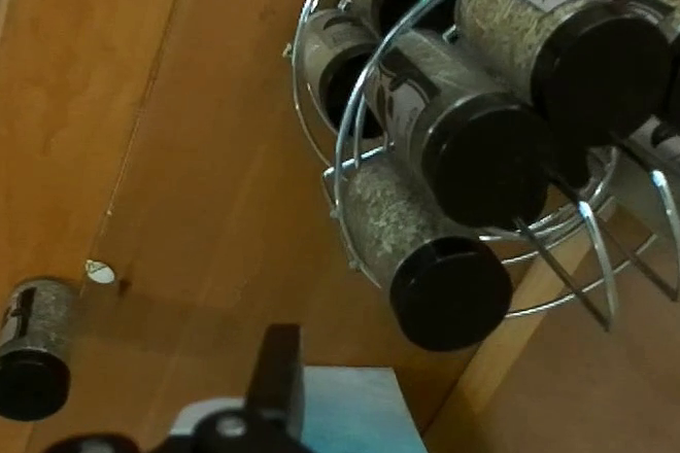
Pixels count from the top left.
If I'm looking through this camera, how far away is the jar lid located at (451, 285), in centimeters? 25.7 cm.
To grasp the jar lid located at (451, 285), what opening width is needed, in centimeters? About 4.1 cm across.
